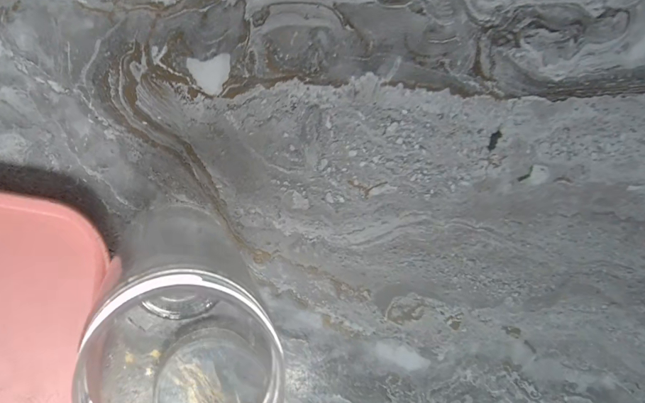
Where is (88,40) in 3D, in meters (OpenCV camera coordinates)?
(-0.111, -0.072, 0.212)

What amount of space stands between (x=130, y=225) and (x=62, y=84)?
7.2 centimetres

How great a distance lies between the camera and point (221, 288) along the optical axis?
0.441 feet

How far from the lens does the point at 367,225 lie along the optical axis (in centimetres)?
26.7

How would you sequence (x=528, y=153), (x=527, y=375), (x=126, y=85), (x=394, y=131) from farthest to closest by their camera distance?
(x=527, y=375) > (x=528, y=153) > (x=394, y=131) > (x=126, y=85)

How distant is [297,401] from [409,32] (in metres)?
0.191

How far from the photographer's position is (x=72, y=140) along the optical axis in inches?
8.45

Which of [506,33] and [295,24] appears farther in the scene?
[506,33]

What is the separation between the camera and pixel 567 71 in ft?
0.938

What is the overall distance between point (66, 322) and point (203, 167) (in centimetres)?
10.5

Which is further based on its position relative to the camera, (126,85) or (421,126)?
(421,126)

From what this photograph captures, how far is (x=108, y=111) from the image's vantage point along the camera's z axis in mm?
218

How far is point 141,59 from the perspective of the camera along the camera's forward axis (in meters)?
0.221

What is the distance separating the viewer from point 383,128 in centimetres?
26.2

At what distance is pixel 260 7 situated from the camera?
0.771ft

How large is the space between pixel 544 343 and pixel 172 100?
244 mm

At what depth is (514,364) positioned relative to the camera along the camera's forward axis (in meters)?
0.305

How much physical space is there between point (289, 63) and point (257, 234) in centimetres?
8.1

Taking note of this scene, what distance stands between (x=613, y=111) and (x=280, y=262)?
0.608ft

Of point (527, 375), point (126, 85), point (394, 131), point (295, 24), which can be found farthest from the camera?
point (527, 375)

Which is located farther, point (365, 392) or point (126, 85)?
point (365, 392)

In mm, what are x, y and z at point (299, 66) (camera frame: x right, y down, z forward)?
(-14, -61, 244)

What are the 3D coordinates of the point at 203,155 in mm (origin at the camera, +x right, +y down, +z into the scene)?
(-61, -22, 236)
